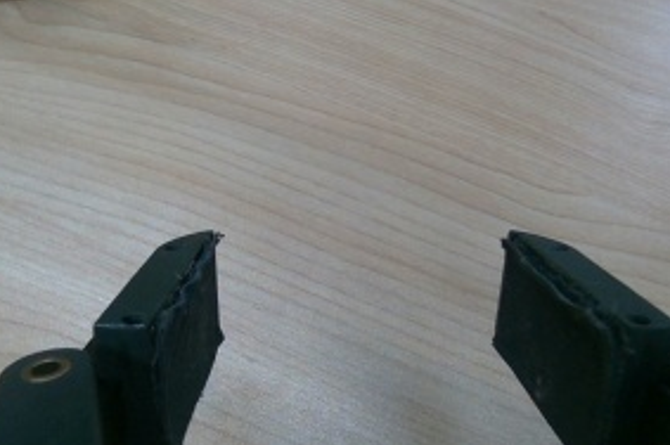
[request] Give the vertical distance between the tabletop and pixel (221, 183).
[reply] 0.00 meters.
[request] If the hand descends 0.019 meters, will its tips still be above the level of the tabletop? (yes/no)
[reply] Yes.
